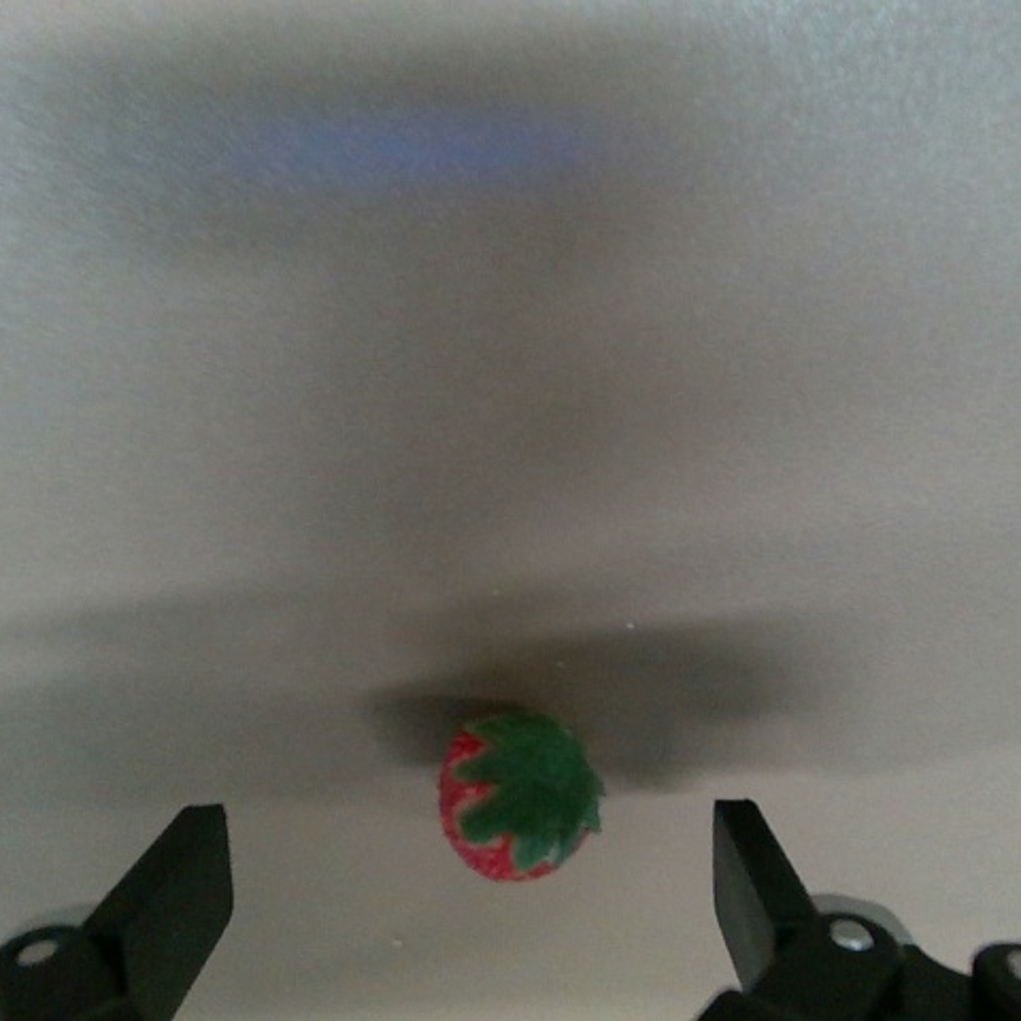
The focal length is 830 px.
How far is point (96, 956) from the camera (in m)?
0.104
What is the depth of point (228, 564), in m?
0.156
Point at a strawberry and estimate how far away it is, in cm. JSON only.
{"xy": [524, 792], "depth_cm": 15.5}
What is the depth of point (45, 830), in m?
0.194
